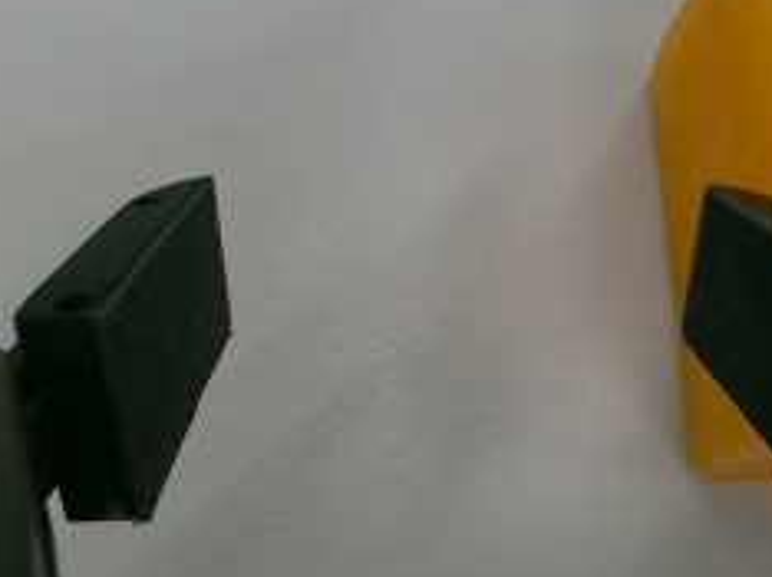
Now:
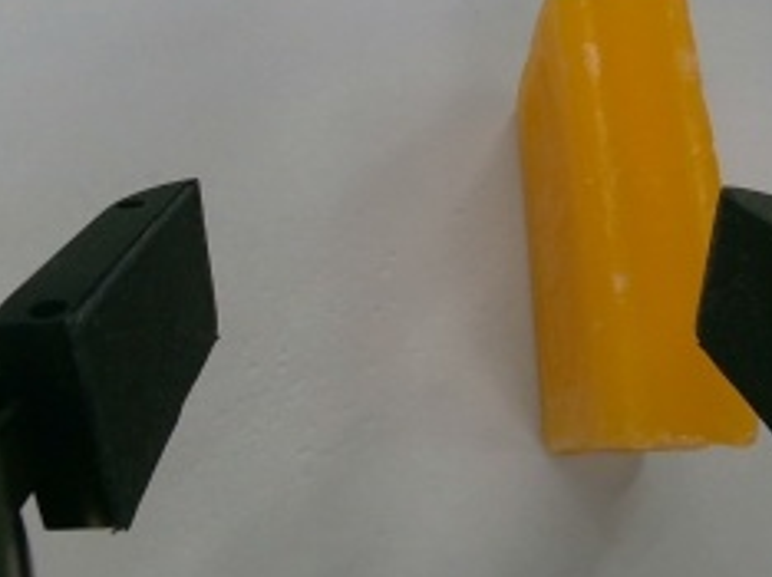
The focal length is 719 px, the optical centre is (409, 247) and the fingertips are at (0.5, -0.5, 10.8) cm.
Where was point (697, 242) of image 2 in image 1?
out of view
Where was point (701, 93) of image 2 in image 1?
out of view
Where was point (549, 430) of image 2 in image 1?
[696, 447]
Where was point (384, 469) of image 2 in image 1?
[490, 483]
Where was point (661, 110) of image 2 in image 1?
out of view
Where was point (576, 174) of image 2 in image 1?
out of view
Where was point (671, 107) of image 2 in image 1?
out of view
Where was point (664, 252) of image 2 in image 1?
out of view
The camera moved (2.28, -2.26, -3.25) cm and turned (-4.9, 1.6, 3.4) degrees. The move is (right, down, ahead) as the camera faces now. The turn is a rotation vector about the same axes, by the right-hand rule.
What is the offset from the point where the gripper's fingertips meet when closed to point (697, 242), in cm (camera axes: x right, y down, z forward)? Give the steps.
Same point in image 1: out of view, so can't triangulate
Depth ≈ 14.2 cm
Right of the camera = (x - centre x) · depth / focal length = (697 - 409) · 14.2 / 719 = 5.7 cm
Down from the camera = (y - centre y) · depth / focal length = (242 - 247) · 14.2 / 719 = -0.1 cm
From the fingertips = (right, down, depth) - fingertips = (5.7, -0.1, 14.2) - (0.5, -0.5, 10.8) = (5.2, 0.4, 3.4) cm
Would closing now pinch that exact spot? no
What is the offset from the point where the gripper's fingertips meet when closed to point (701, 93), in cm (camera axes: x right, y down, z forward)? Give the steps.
Same point in image 1: out of view, so can't triangulate
Depth ≈ 15.0 cm
Right of the camera = (x - centre x) · depth / focal length = (701 - 409) · 15.0 / 719 = 6.1 cm
Down from the camera = (y - centre y) · depth / focal length = (93 - 247) · 15.0 / 719 = -3.2 cm
From the fingertips = (right, down, depth) - fingertips = (6.1, -3.2, 15.0) - (0.5, -0.5, 10.8) = (5.6, -2.7, 4.2) cm
Would closing now pinch that exact spot? no
